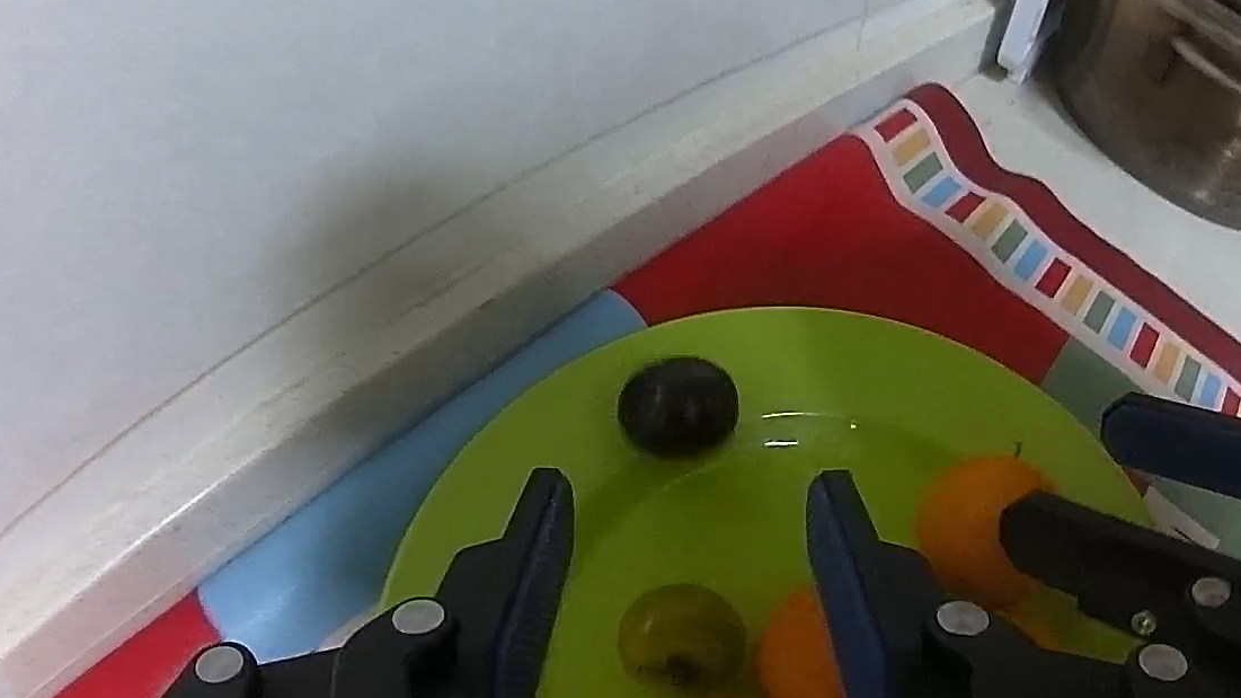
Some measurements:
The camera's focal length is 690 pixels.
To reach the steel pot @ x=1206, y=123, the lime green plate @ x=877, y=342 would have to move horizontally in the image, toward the right.
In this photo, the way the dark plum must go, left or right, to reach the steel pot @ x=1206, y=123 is right.
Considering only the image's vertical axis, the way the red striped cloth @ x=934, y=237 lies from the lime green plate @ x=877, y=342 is up.
